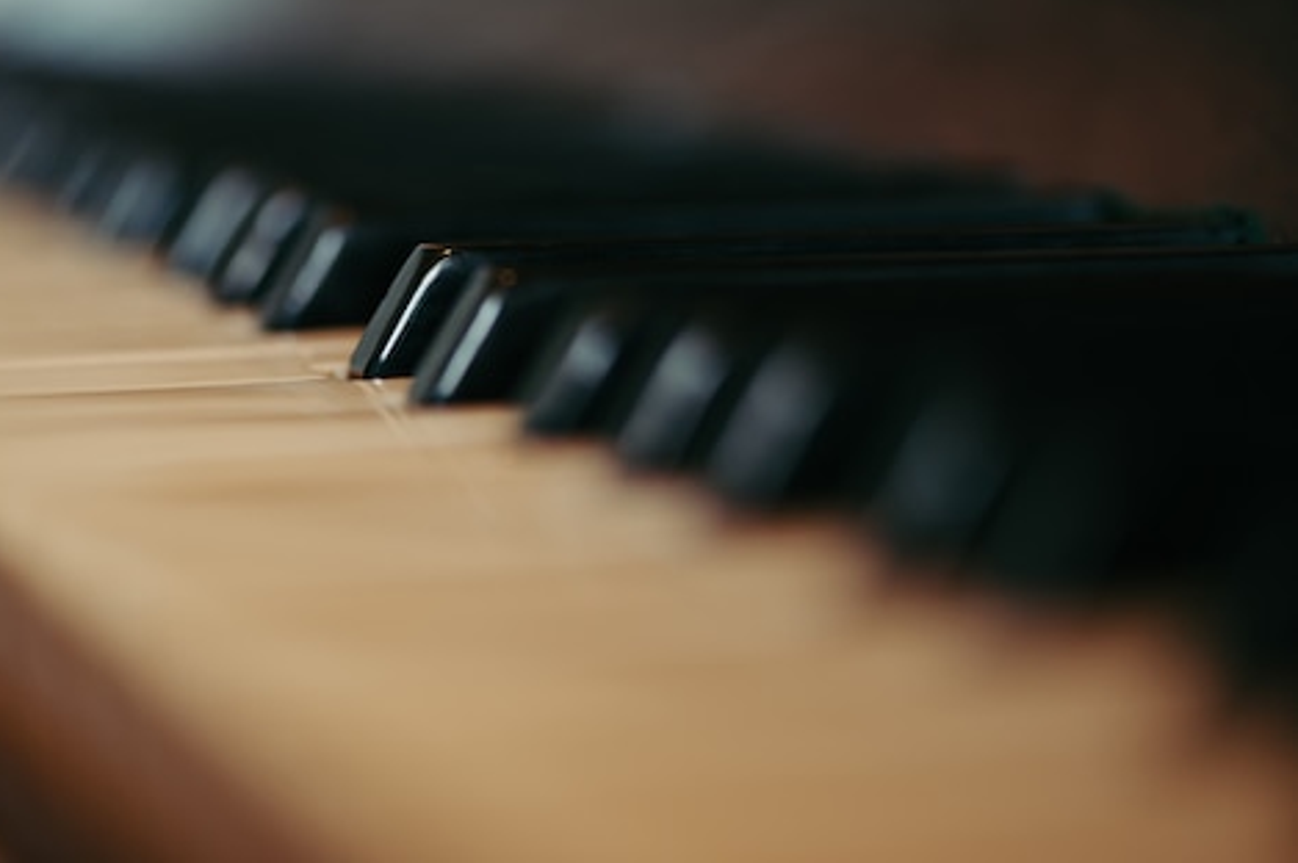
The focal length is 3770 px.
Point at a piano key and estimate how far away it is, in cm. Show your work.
Pixel: (864, 269)
Opposite edges: (358, 352), (1288, 253)
Size in the image = sqrt((1288 - 358)^2 + (352 - 253)^2) = 935 px
True size: about 8.0 cm
Distance from the camera = focal length * true size / size in the image = 3770 * 8.0 / 935 = 32.3 cm
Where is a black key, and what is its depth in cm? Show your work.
Pixel: (383, 239)
Opposite edges: (225, 297), (1246, 230)
Size in the image = sqrt((1246 - 225)^2 + (297 - 230)^2) = 1023 px
True size: about 10.1 cm
Distance from the camera = focal length * true size / size in the image = 3770 * 10.1 / 1023 = 37.2 cm
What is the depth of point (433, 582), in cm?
27.1
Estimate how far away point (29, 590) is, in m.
0.28
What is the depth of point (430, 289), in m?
0.34
